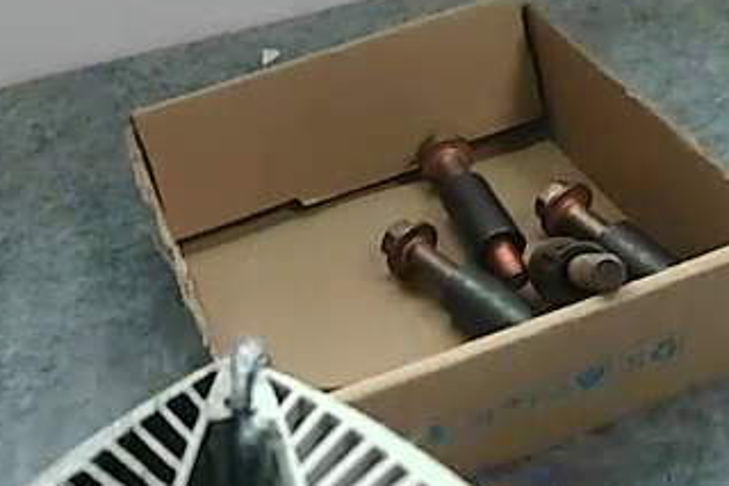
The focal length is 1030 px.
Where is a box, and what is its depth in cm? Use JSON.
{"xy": [276, 174], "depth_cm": 37.4}
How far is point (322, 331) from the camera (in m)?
0.33
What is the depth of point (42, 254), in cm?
39.0
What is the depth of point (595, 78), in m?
0.34
